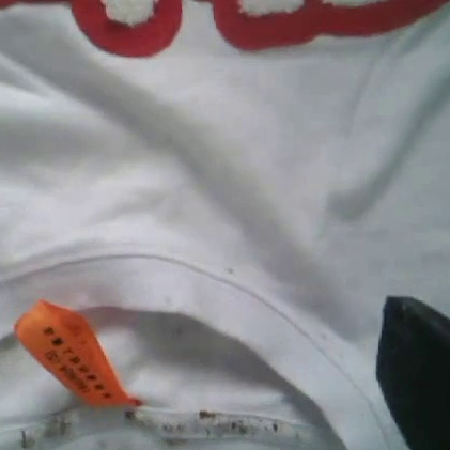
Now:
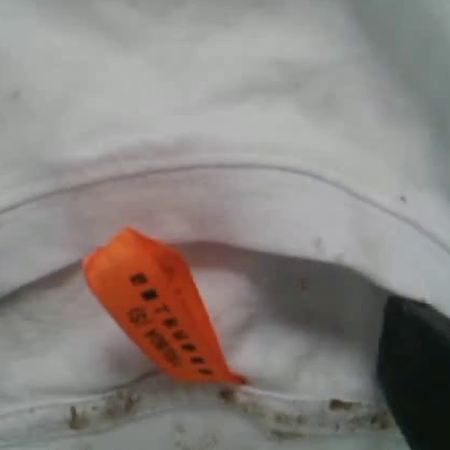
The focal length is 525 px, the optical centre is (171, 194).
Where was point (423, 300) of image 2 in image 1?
[248, 342]
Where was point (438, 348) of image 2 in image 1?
on the gripper
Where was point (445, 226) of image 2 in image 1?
[260, 293]
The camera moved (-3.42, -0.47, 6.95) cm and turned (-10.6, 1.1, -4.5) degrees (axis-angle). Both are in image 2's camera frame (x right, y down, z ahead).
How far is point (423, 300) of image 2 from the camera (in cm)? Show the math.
Same point in image 1: (248, 342)
Lens distortion: small
With the camera's turn undone = (248, 342) rotated by (10.6, -1.1, 4.5) degrees = (228, 246)
Disparity in x = 228 − 423 = -195 px
Pixels from centre = 228 − 171 = 57 px
Depth = (focal length × move right − pixels from centre × move ahead) ÷ disparity = (525 × (-3.42) − 57 × 6.95) ÷ (-195) = (-1795.5 − 396.15) ÷ (-195) = -2191.65 ÷ (-195) = 11.2 cm
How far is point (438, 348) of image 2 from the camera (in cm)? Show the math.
Same point in image 1: it moves with the camera, so can't triangulate
Depth ≈ 9.7 cm
